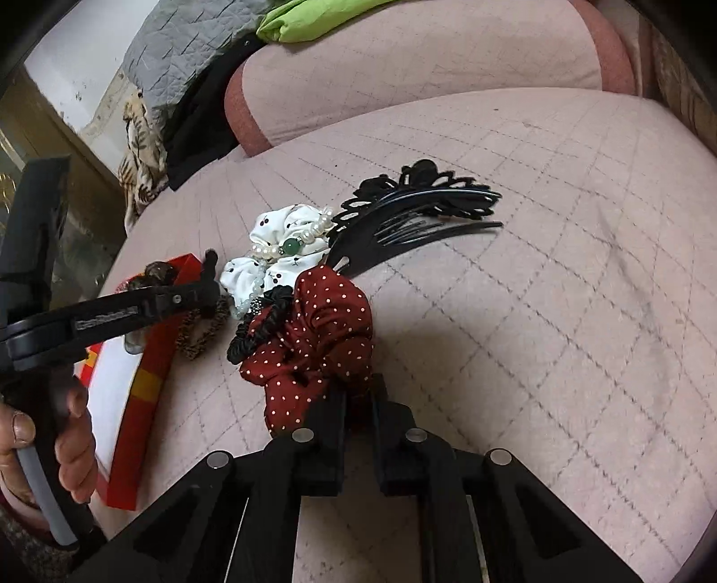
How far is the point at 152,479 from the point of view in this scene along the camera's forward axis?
0.489 ft

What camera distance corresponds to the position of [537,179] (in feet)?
0.48

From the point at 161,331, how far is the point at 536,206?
0.30 metres

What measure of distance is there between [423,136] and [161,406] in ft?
1.15

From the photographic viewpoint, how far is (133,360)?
0.764ft

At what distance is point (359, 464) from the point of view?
4.44 inches

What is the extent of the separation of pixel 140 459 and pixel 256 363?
0.567ft

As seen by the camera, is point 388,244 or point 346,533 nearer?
point 346,533

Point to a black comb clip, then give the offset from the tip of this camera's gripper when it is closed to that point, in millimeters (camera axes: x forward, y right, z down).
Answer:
(416, 210), offset (14, 33, -91)

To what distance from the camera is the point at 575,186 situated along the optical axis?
0.426ft

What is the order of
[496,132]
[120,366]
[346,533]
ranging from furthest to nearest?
1. [120,366]
2. [496,132]
3. [346,533]

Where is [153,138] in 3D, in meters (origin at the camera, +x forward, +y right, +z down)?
(0.517, -0.576, -0.489)

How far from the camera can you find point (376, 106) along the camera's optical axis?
0.35 metres

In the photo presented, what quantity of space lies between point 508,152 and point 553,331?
156mm

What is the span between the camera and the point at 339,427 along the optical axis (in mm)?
86

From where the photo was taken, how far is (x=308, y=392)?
0.373ft

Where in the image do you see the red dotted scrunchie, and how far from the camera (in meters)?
(313, 340), 0.129 meters

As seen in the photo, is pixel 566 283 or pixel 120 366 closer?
pixel 566 283

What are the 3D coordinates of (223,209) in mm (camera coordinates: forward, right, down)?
(338, -183, -140)
